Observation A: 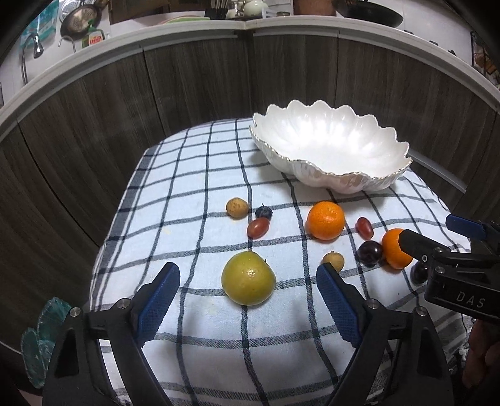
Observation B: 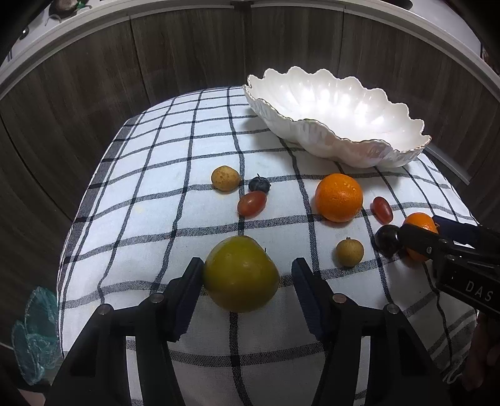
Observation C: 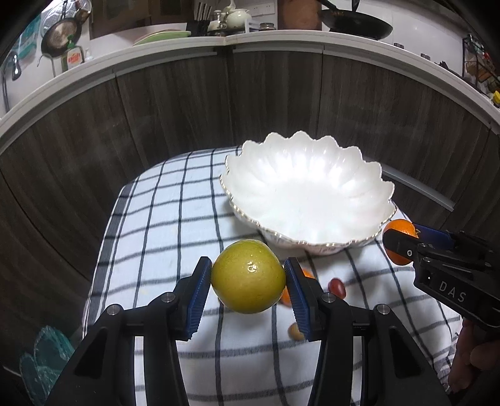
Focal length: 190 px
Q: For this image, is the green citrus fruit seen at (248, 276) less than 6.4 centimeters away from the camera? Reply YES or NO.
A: NO
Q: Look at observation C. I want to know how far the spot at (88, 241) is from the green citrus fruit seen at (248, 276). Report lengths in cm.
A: 60.6
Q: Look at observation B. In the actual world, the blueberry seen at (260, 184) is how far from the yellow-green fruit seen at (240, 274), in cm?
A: 10.2
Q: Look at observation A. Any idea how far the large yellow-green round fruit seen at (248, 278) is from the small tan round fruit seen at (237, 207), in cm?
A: 10.5
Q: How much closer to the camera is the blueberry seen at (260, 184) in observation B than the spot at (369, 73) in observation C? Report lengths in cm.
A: 16.9
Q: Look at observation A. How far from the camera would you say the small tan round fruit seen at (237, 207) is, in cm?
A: 23.0
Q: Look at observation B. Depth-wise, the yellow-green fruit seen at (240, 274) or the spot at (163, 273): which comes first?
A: yellow-green fruit seen at (240, 274)
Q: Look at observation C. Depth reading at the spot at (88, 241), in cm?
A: 43.9
